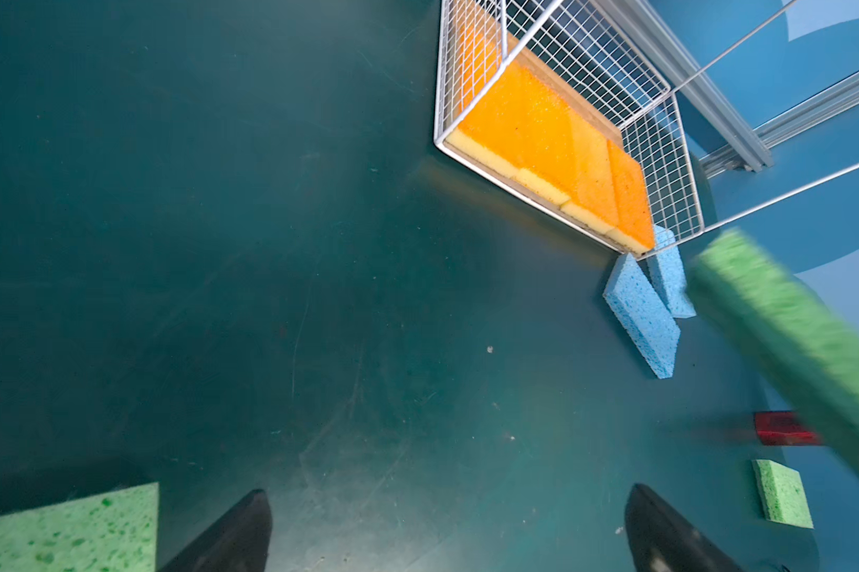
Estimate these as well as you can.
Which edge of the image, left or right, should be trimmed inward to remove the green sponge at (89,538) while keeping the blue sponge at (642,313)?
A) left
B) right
A) left
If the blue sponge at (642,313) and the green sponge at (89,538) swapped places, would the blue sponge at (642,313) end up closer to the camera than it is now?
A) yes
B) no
A) yes
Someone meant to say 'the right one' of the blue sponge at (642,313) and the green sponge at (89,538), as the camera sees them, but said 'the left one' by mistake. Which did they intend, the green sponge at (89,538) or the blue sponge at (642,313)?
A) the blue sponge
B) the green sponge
A) the blue sponge
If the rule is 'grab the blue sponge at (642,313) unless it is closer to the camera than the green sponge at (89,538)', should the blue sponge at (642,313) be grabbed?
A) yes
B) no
A) yes
